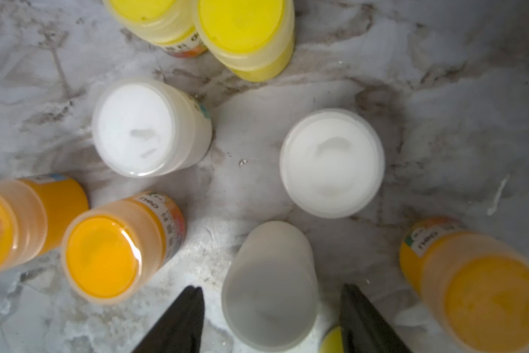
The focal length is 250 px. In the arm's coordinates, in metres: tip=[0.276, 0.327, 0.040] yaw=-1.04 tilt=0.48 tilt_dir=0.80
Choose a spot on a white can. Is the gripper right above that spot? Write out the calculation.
White can: at (270, 265)
Where the gripper would land: (273, 298)
Error right in the image ~ 0.001 m
Error up in the image ~ 0.015 m
Image right, in the arm's axes = (cos(yaw), sin(yaw)) = (cos(-1.04), sin(-1.04)) = (0.506, -0.862)
Image up, in the arm's axes = (-sin(yaw), cos(yaw)) = (0.862, 0.506)
Move = error right * image right + error up * image up = 0.001 * (0.506, -0.862) + 0.015 * (0.862, 0.506) = (0.013, 0.007) m
Target = tip + move = (0.276, 0.327) + (0.013, 0.007) = (0.289, 0.334) m
Length of the move = sqrt(0.013**2 + 0.007**2) = 0.015 m
Lined up (within 0.02 m)? 0.015 < 0.02, so yes
